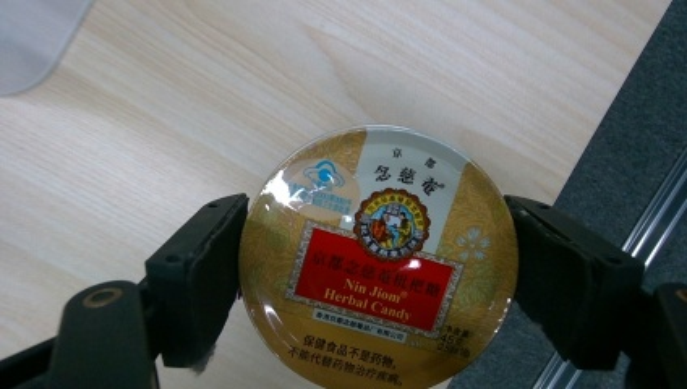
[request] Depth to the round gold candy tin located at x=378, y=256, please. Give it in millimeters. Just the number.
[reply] 82
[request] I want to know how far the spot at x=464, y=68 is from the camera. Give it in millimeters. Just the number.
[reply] 163
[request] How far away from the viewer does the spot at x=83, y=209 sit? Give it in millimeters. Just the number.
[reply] 158
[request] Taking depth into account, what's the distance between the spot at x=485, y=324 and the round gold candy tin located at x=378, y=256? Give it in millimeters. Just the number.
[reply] 31
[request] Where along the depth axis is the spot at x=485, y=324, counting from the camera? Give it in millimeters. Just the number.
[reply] 84
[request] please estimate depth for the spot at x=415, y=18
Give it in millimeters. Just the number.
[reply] 161
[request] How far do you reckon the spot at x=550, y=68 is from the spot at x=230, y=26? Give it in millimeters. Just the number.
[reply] 149
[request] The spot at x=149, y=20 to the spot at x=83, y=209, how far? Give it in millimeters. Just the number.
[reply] 90
